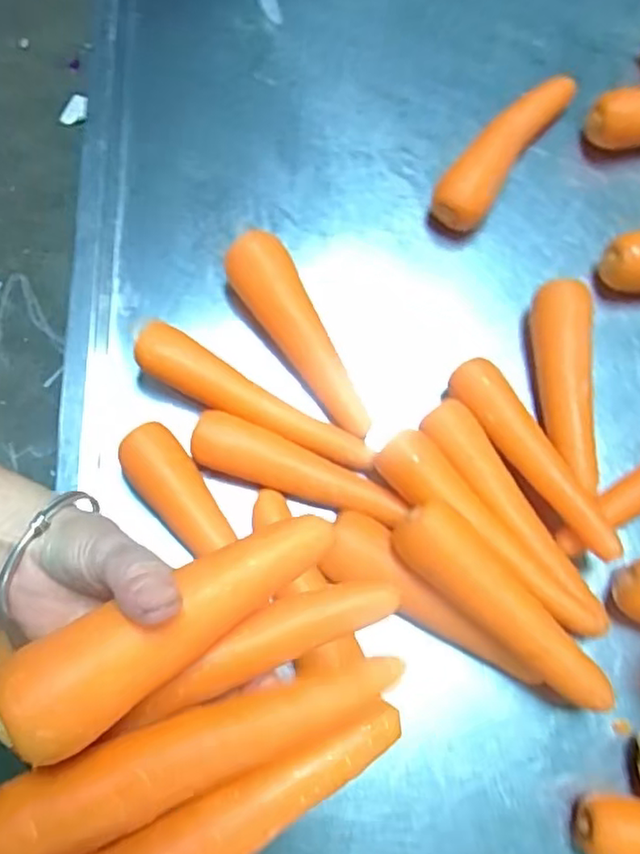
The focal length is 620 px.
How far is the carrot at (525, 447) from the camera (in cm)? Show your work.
Opposite edges: (460, 366), (621, 556)
True span ≈ 17.6 cm
Span in the image = sqrt((621 - 460)^2 + (556 - 366)^2) = 249 px
Depth = focal length * true span / span in the image = 620 * 17.6 / 249 = 43.8 cm
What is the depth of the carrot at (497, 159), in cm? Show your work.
Opposite edges: (555, 76), (442, 231)
True span ≈ 15.5 cm
Span in the image = sqrt((555 - 442)^2 + (231 - 76)^2) = 192 px
Depth = focal length * true span / span in the image = 620 * 15.5 / 192 = 50.1 cm
